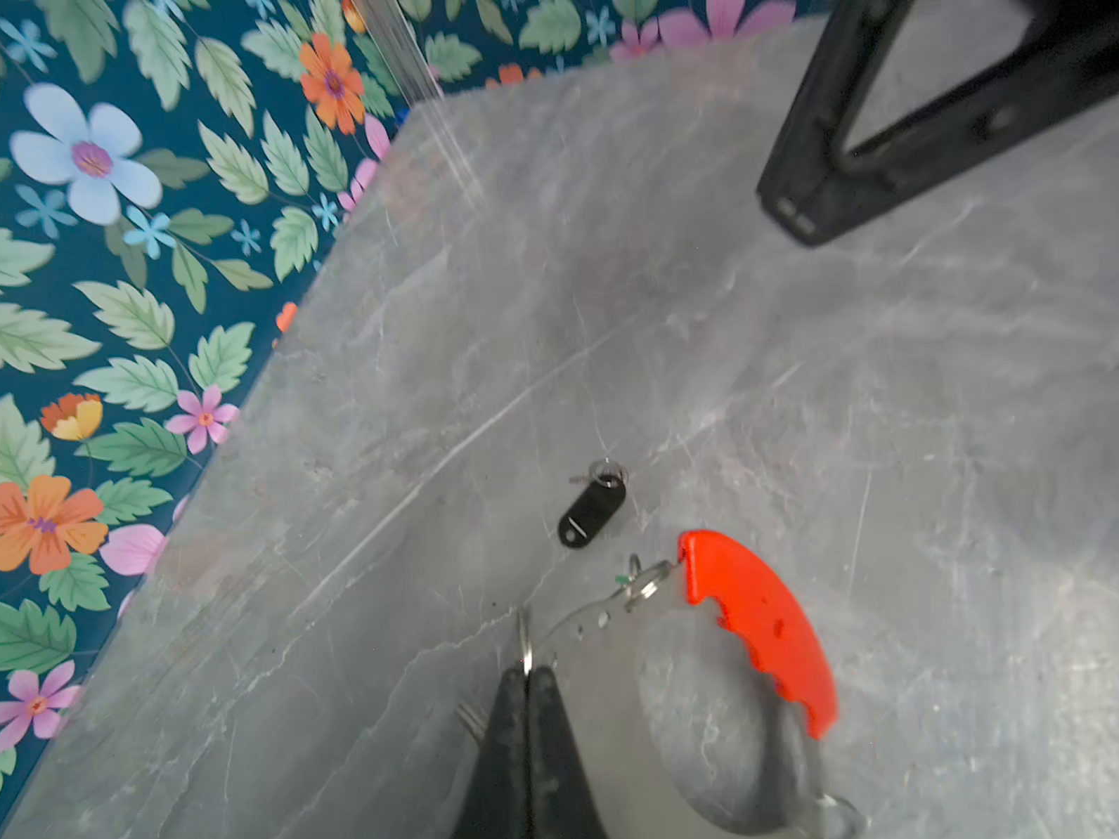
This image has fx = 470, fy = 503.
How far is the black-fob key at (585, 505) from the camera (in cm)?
27.2
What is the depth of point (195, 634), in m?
0.357
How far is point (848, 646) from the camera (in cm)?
21.1
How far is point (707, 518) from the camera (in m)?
0.256
